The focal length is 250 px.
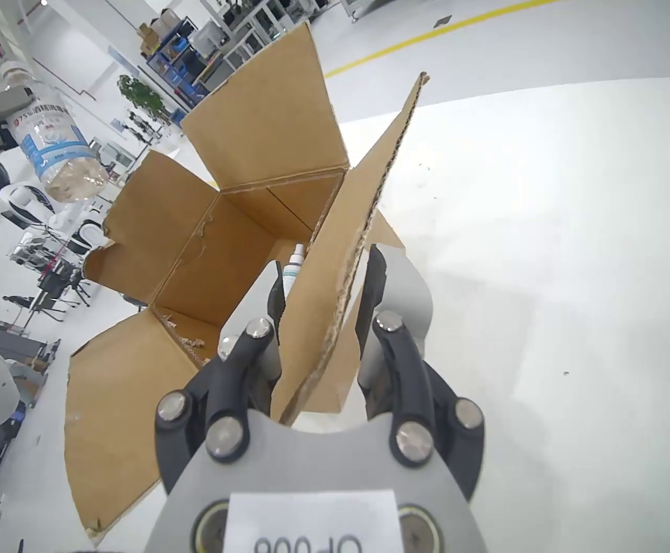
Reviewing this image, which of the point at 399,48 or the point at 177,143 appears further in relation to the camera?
the point at 177,143

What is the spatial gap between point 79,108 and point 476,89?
7537 millimetres

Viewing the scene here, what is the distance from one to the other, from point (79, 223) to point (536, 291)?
2507mm

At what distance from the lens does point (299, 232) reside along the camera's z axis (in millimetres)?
399

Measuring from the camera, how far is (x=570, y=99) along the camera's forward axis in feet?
0.975

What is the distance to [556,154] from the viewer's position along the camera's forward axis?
284 millimetres

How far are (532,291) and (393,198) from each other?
24.0 centimetres

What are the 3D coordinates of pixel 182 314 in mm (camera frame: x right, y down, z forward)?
(-217, 69, 387)

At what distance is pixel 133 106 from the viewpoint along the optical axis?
16.467 ft

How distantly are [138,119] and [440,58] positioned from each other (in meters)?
6.224

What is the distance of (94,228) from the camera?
1.817m

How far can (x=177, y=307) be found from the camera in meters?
0.381

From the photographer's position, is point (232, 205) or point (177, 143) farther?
point (177, 143)

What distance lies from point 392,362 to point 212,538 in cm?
5.6

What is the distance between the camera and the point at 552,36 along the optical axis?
3.568ft

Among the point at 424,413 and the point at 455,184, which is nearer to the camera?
the point at 424,413

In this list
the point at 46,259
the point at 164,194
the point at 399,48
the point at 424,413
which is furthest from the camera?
the point at 46,259

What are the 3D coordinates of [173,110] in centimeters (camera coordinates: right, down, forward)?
(-313.6, -336.1, 513.6)

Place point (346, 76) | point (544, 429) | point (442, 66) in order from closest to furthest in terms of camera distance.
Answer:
point (544, 429) < point (442, 66) < point (346, 76)

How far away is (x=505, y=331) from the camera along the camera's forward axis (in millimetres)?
244

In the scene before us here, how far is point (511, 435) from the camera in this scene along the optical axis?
206 millimetres

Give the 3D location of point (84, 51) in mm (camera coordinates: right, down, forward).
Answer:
(-4758, -4385, 4495)

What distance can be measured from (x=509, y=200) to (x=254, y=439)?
365mm
